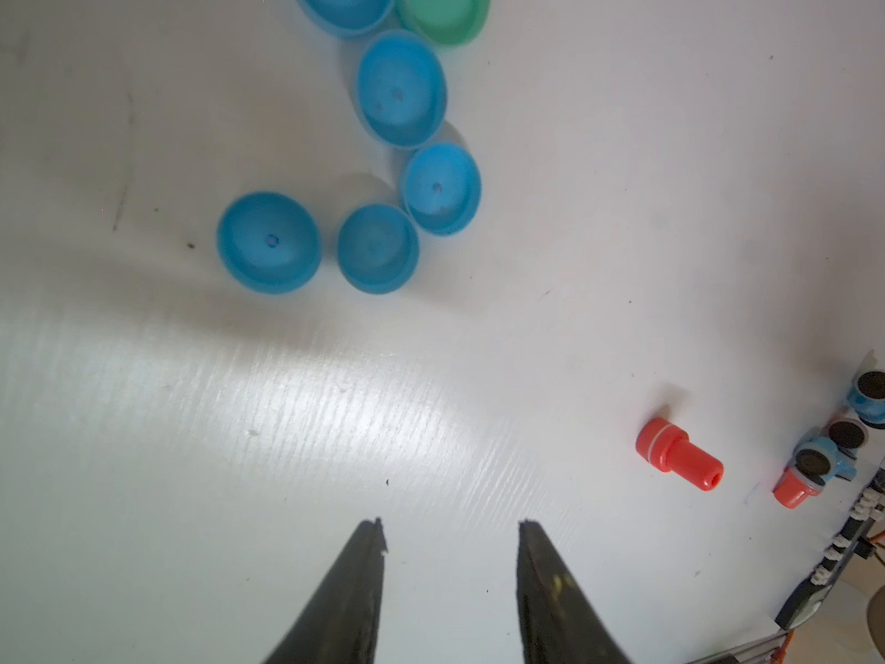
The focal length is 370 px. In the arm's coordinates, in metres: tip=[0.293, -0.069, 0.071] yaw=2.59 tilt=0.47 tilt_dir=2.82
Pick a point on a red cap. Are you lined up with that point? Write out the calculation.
Red cap: at (664, 446)
Going straight down, the gripper lands at: (383, 418)
Offset right in the picture: about 0.157 m
Offset up in the picture: about -0.054 m
Picture right, in the arm's axes = (cos(yaw), sin(yaw)) = (cos(2.59), sin(2.59)) = (-0.852, 0.524)
Picture up, in the arm's axes = (-sin(yaw), cos(yaw)) = (-0.524, -0.852)
Move = offset right * picture right + offset up * picture up = 0.157 * (-0.852, 0.524) + (-0.054) * (-0.524, -0.852) = (-0.105, 0.128) m
Goal = tip + move = (0.293, -0.069) + (-0.105, 0.128) = (0.188, 0.059) m
Distance to move = sqrt((-0.105)^2 + 0.128^2) = 0.166 m
Lined up (within 0.02 m)? 0.166 >= 0.02, so no
